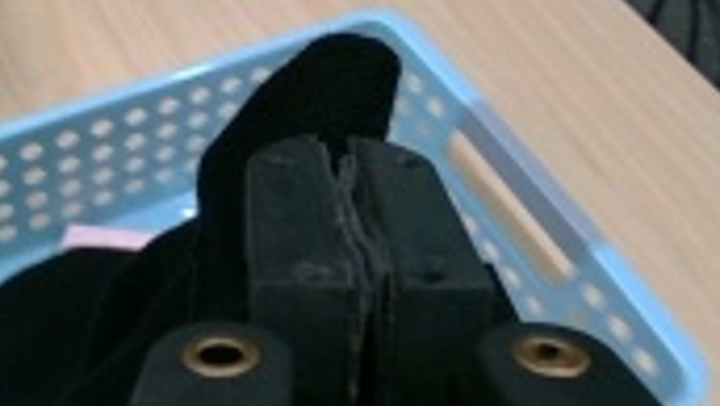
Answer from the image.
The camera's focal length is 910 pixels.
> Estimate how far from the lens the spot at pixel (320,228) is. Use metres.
It's roughly 0.088 metres from the lens.
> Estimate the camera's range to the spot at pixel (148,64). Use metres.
Its depth is about 0.481 metres.
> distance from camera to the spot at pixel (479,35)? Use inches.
I'd say 21.7 inches.
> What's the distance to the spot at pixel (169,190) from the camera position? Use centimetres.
41.9 centimetres from the camera.
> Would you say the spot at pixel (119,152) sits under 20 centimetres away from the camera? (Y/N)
N
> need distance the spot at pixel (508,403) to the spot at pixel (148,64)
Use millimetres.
It's about 440 millimetres.
